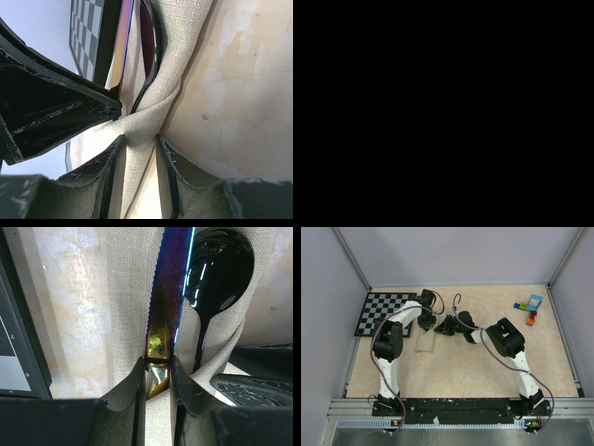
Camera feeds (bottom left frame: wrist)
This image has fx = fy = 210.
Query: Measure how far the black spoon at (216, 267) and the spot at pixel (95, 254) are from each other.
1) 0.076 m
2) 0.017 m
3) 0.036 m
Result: 1
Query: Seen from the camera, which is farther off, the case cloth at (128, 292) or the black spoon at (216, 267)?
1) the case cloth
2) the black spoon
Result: 1
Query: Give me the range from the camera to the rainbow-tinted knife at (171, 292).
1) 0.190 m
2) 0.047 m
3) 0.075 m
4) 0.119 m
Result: 4
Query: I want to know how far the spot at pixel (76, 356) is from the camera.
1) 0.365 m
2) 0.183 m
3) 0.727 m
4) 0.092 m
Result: 2
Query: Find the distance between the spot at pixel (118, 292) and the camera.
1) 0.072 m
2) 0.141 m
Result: 2
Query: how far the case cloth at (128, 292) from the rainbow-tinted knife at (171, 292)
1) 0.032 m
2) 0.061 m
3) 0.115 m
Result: 1
